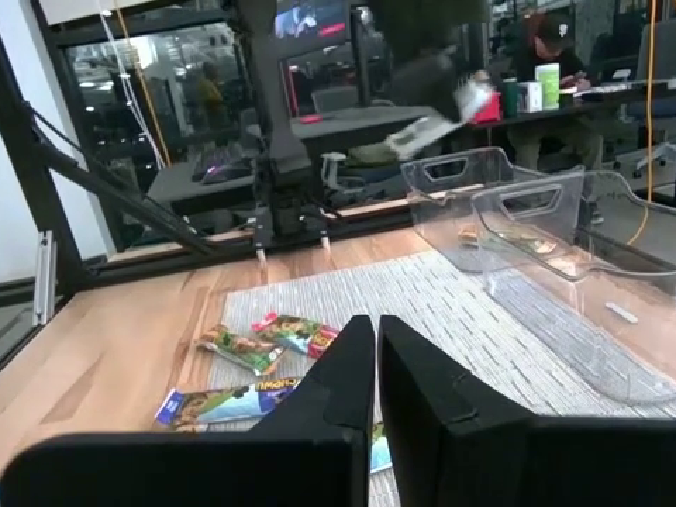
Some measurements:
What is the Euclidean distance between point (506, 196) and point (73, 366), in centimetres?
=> 54.6 cm
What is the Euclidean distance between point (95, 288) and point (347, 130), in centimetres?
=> 78.4 cm
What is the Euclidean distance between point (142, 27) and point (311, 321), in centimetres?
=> 401.4 cm
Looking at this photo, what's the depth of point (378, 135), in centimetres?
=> 132.4 cm
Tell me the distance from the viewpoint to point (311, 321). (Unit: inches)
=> 18.7 in
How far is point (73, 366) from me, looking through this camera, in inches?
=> 20.3 in
